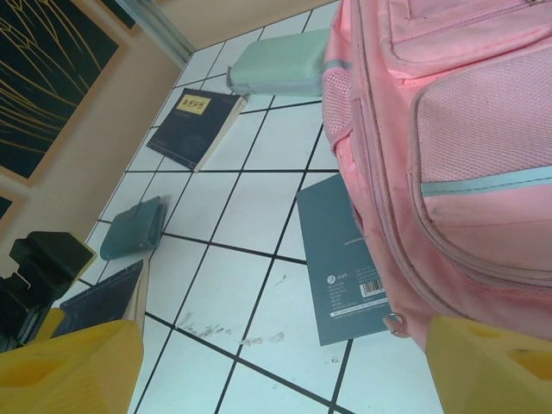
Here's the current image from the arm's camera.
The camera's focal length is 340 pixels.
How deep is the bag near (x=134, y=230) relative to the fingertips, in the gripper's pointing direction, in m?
0.335 m
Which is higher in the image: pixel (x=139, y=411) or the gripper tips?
the gripper tips
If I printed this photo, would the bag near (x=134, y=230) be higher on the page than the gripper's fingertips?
yes
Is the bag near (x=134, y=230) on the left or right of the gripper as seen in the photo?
left
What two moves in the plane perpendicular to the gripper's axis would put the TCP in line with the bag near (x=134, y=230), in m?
left 0.196 m, down 0.160 m
